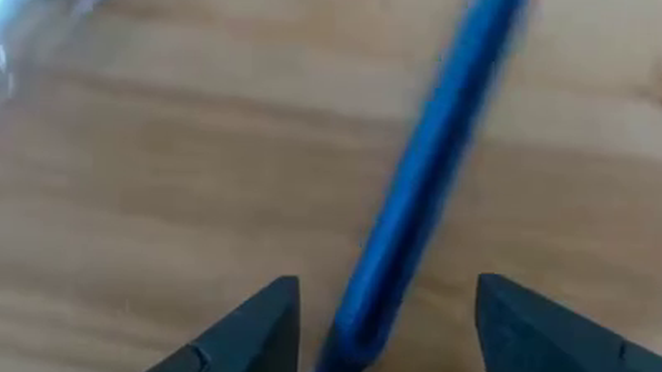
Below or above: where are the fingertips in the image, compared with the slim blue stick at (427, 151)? below
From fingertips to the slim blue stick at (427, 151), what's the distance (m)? 0.031 m
